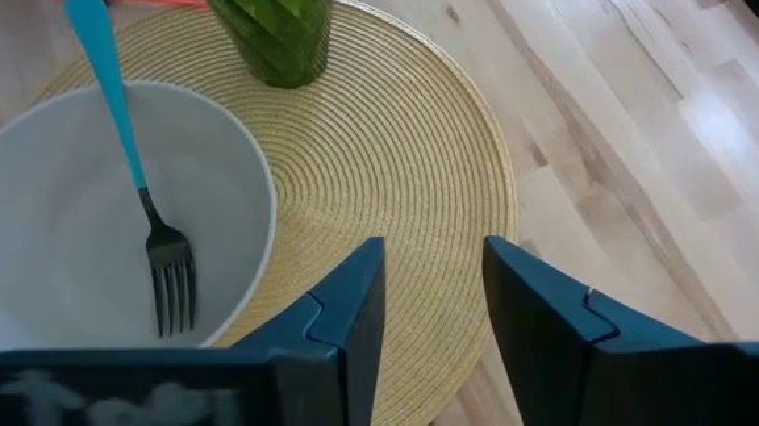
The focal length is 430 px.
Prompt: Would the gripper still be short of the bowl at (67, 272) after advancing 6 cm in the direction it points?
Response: yes

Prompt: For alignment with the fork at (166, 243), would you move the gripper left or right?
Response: left

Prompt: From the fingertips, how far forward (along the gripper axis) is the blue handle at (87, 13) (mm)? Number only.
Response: 156

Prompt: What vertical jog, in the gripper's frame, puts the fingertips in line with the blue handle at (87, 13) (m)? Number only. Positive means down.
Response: -0.063

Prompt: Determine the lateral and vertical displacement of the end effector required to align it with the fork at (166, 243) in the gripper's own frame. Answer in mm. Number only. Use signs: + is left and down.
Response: [+165, +77]

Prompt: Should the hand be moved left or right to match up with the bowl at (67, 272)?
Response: left

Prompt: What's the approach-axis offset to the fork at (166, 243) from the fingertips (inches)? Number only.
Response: 5.9

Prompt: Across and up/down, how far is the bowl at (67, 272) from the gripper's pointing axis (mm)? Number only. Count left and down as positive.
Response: [+226, +92]

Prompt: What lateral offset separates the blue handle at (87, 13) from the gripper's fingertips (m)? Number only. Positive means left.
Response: +0.185

